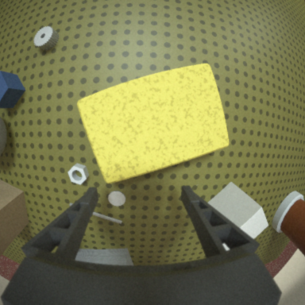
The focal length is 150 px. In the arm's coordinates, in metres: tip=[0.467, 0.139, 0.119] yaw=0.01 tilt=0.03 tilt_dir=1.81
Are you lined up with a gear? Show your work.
Gear: pixel (48, 38)
Spot straight below the gripper: (139, 172)
Offset right in the image ~ -0.095 m
Offset up in the image ~ 0.155 m
Image right, in the arm's axes = (cos(yaw), sin(yaw)) = (cos(0.01), sin(0.01)) = (1.000, 0.010)
Image up, in the arm's axes = (-sin(yaw), cos(yaw)) = (-0.010, 1.000)
Move = offset right * image right + offset up * image up = -0.095 * (1.000, 0.010) + 0.155 * (-0.010, 1.000) = (-0.097, 0.154) m
New position = tip + move = (0.467, 0.139) + (-0.097, 0.154) = (0.370, 0.293) m
Distance to move = sqrt((-0.097)**2 + 0.154**2) = 0.182 m
Lined up (within 0.02 m)? 0.182 >= 0.02, so no
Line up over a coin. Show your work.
Coin: pixel (117, 198)
Spot straight below the gripper: (139, 172)
Offset right in the image ~ -0.026 m
Offset up in the image ~ -0.031 m
Image right, in the arm's axes = (cos(yaw), sin(yaw)) = (cos(0.01), sin(0.01)) = (1.000, 0.010)
Image up, in the arm's axes = (-sin(yaw), cos(yaw)) = (-0.010, 1.000)
Move = offset right * image right + offset up * image up = -0.026 * (1.000, 0.010) + (-0.031) * (-0.010, 1.000) = (-0.026, -0.031) m
New position = tip + move = (0.467, 0.139) + (-0.026, -0.031) = (0.441, 0.108) m
Distance to move = sqrt((-0.026)**2 + (-0.031)**2) = 0.040 m
Already lined up (within 0.02 m)? 0.040 >= 0.02, so no
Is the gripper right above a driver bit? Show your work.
Driver bit: pixel (105, 217)
Spot straight below the gripper: (139, 172)
Offset right in the image ~ -0.044 m
Offset up in the image ~ -0.059 m
Image right, in the arm's axes = (cos(yaw), sin(yaw)) = (cos(0.01), sin(0.01)) = (1.000, 0.010)
Image up, in the arm's axes = (-sin(yaw), cos(yaw)) = (-0.010, 1.000)
Move = offset right * image right + offset up * image up = -0.044 * (1.000, 0.010) + (-0.059) * (-0.010, 1.000) = (-0.043, -0.059) m
New position = tip + move = (0.467, 0.139) + (-0.043, -0.059) = (0.424, 0.080) m
Distance to move = sqrt((-0.043)**2 + (-0.059)**2) = 0.073 m
Lined up (within 0.02 m)? 0.073 >= 0.02, so no
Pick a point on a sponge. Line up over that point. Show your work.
Sponge: pixel (154, 121)
Spot straight below the gripper: (139, 172)
Offset right in the image ~ 0.012 m
Offset up in the image ~ 0.055 m
Image right, in the arm's axes = (cos(yaw), sin(yaw)) = (cos(0.01), sin(0.01)) = (1.000, 0.010)
Image up, in the arm's axes = (-sin(yaw), cos(yaw)) = (-0.010, 1.000)
Move = offset right * image right + offset up * image up = 0.012 * (1.000, 0.010) + 0.055 * (-0.010, 1.000) = (0.011, 0.055) m
New position = tip + move = (0.467, 0.139) + (0.011, 0.055) = (0.478, 0.194) m
Distance to move = sqrt(0.011**2 + 0.055**2) = 0.056 m
Already lined up (within 0.02 m)? 0.056 >= 0.02, so no
